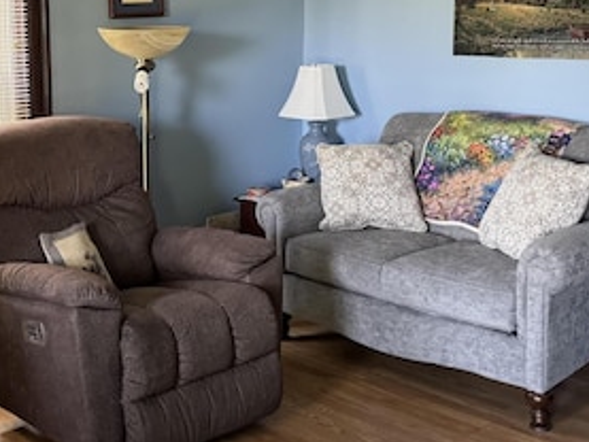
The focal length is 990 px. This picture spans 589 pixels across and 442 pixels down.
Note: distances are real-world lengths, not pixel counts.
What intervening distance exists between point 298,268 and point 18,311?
1.37 m

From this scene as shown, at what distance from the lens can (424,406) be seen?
385 cm

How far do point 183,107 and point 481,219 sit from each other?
1542mm

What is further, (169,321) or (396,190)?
(396,190)

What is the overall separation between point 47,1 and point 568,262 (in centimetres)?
237

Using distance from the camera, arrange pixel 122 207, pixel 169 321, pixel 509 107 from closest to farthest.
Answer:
pixel 169 321, pixel 122 207, pixel 509 107

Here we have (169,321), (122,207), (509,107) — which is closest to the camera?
(169,321)

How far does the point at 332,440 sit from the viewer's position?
11.6 feet

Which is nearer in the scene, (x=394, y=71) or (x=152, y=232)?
(x=152, y=232)

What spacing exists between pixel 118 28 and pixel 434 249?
1682 millimetres

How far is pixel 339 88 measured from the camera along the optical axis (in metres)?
4.96

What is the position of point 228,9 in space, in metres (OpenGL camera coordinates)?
(-0.33, 1.07, -4.92)

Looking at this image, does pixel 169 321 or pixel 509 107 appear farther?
pixel 509 107

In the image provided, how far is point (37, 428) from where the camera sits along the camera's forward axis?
3.31 m

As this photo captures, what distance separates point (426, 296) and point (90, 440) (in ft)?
4.53

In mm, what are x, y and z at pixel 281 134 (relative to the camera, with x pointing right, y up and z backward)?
(-70, 466, -5334)

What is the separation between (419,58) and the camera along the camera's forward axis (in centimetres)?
488

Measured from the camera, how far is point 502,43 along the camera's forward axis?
4565 millimetres

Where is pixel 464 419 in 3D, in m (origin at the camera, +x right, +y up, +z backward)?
(0.61, -0.71, -3.75)

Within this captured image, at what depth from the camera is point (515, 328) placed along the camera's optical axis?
3612 mm

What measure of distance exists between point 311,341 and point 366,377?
46 centimetres

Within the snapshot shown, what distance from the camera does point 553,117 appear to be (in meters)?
4.42

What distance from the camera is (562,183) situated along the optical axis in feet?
12.8
